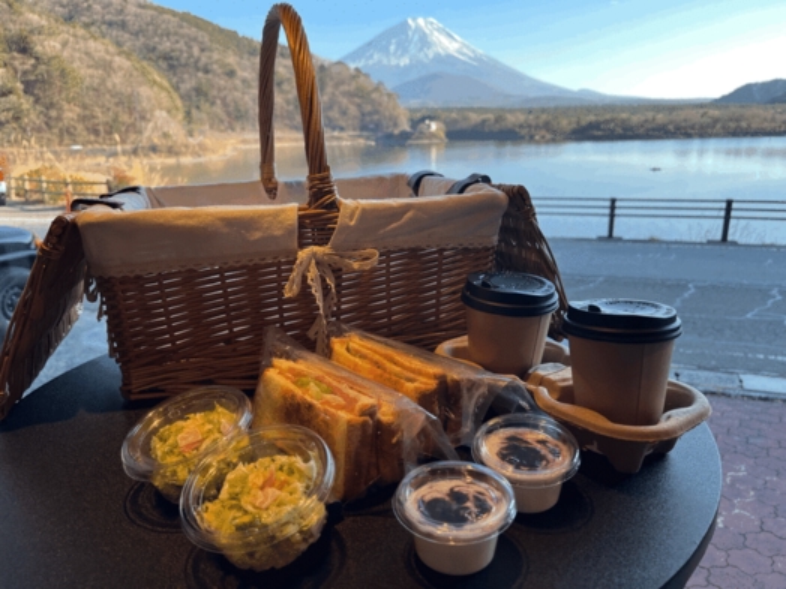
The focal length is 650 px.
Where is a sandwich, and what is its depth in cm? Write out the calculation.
Location: (335, 420)
Edge pixels: (267, 366), (402, 474)
Apparent size = √((402 - 267)² + (474 - 366)²) = 173 px
Physical size ≈ 12.6 cm
Depth = focal length × physical size / apparent size = 650 × 12.6 / 173 = 47.3 cm
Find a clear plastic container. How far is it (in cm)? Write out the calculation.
Location: (260, 496)
Edge pixels: (192, 541), (329, 450)
Apparent size = √((329 - 192)² + (541 - 450)²) = 164 px
Physical size ≈ 10.7 cm
Depth = focal length × physical size / apparent size = 650 × 10.7 / 164 = 42.4 cm
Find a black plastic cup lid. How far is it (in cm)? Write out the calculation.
Location: (621, 321)
Edge pixels: (564, 318), (681, 324)
Apparent size = √((681 - 564)² + (324 - 318)²) = 117 px
Physical size ≈ 8.4 cm
Depth = focal length × physical size / apparent size = 650 × 8.4 / 117 = 46.7 cm
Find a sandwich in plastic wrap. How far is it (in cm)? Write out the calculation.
Location: (429, 379)
Edge pixels: (330, 340), (531, 409)
Apparent size = √((531 - 330)² + (409 - 340)²) = 213 px
Physical size ≈ 17.2 cm
Depth = focal length × physical size / apparent size = 650 × 17.2 / 213 = 52.5 cm
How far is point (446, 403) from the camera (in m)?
0.52
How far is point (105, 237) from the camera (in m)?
0.54
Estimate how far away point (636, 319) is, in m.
0.46
